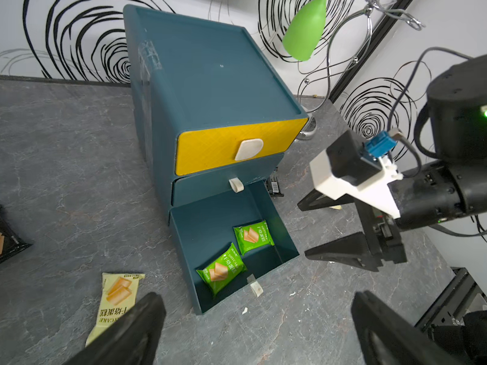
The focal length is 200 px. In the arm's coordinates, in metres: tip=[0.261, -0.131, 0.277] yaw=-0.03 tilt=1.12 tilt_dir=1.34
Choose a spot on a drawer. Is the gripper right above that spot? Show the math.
Drawer: at (205, 184)
Spot straight below the gripper: (186, 326)
Error right in the image: about -0.018 m (measured in the arm's xy plane; from this camera angle, the point appears right of the landing spot)
Error up in the image: about 0.154 m
Image right, in the arm's axes = (cos(yaw), sin(yaw)) = (cos(-0.03), sin(-0.03)) = (1.000, -0.030)
Image up, in the arm's axes = (-sin(yaw), cos(yaw)) = (0.030, 1.000)
Move = error right * image right + error up * image up = -0.018 * (1.000, -0.030) + 0.154 * (0.030, 1.000) = (-0.013, 0.155) m
Target = tip + move = (0.261, -0.131) + (-0.013, 0.155) = (0.248, 0.024) m
Length of the move = sqrt((-0.013)^2 + 0.155^2) = 0.156 m
Lined up (within 0.02 m)? 0.156 >= 0.02, so no
